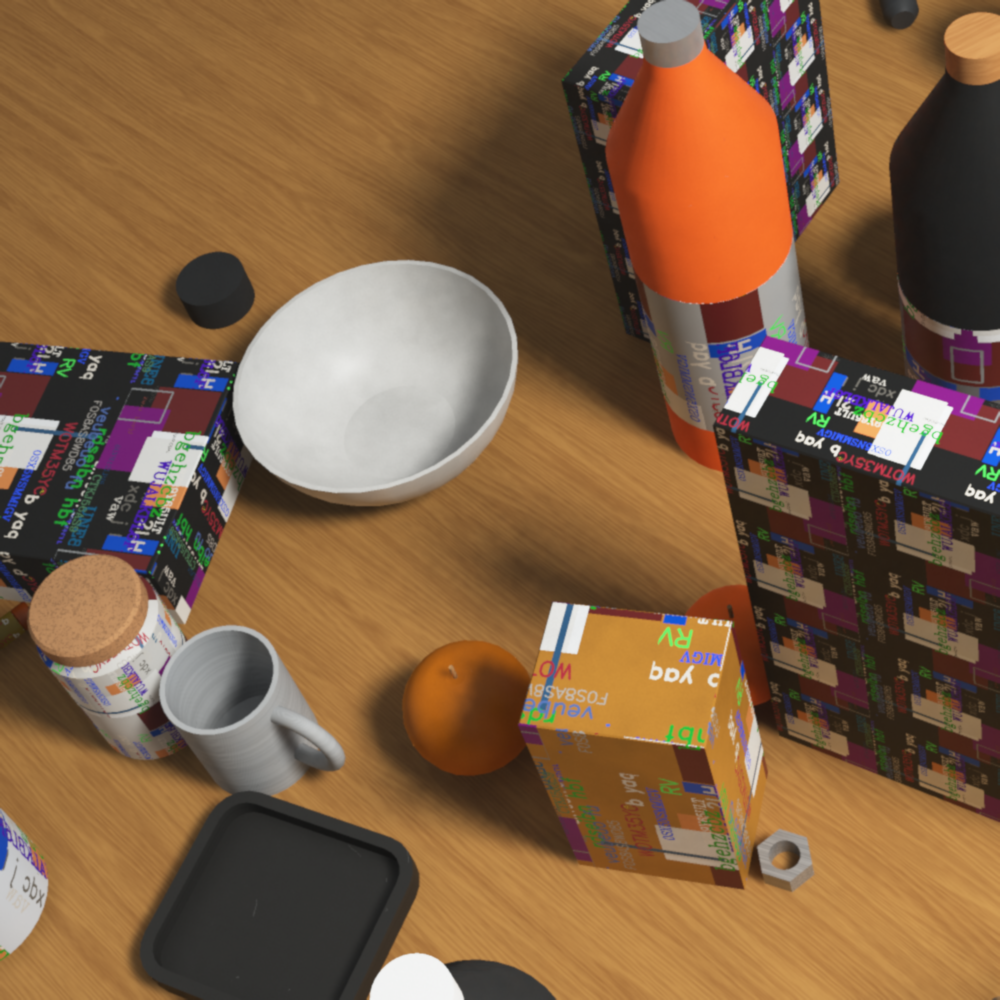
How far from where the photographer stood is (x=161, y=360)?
4.022 ft

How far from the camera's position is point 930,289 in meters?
0.973

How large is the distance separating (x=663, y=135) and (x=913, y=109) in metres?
0.394

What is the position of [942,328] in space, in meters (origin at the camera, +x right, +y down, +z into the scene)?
(0.224, -0.087, 0.991)

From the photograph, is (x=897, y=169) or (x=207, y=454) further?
(x=207, y=454)

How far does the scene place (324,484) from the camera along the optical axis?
1194 millimetres

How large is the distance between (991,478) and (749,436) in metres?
0.101

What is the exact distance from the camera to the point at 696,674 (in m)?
0.902

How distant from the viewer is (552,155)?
1.339m

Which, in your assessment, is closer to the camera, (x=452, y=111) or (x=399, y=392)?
(x=399, y=392)

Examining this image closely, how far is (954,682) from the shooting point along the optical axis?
0.900m

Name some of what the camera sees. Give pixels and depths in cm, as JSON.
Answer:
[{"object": "cap", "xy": [215, 290], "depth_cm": 129.9}, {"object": "mug", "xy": [229, 692], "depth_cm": 112.1}]

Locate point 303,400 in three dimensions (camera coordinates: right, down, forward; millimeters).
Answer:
(-124, -63, 1234)

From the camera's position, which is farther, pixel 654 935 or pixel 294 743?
pixel 294 743

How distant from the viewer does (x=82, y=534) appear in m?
1.159

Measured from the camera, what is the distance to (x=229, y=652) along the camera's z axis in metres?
1.093

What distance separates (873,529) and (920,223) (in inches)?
7.41

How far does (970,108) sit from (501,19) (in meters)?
0.601
